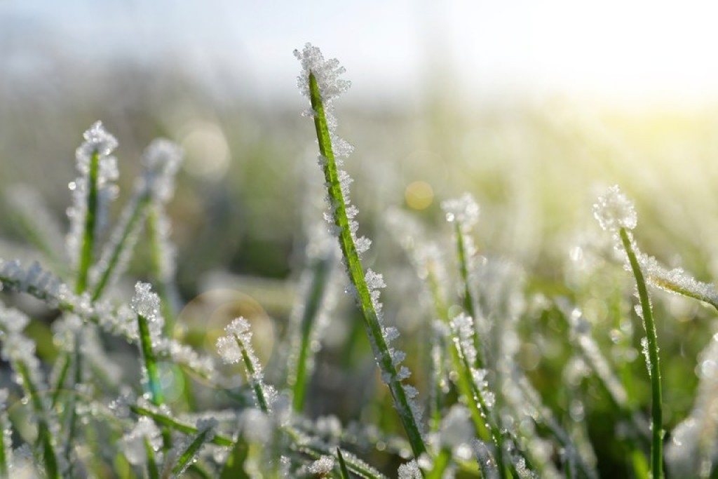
Q: How long is it, the blade of grass tip located at (349, 231)? A rough figure will do.
A: 4 centimeters
